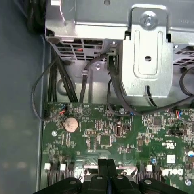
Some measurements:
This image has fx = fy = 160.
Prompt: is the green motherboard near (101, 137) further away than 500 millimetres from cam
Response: No.

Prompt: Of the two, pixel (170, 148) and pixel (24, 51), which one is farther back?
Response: My answer is pixel (170, 148).

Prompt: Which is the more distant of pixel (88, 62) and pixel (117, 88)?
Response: Pixel (88, 62), it's more distant.

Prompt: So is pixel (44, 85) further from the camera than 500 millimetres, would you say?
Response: No.

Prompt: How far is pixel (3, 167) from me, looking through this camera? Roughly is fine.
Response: Maybe 130 millimetres.

